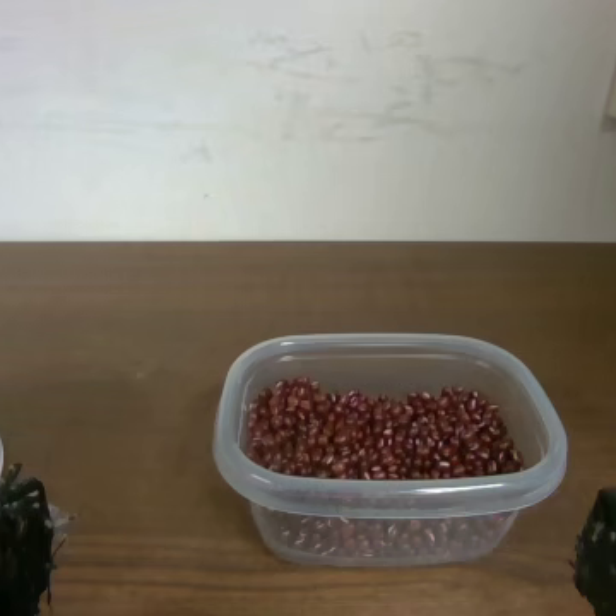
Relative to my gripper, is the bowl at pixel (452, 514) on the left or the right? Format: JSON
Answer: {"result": "right"}
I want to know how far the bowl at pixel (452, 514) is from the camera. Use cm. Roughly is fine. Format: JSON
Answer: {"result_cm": 23}
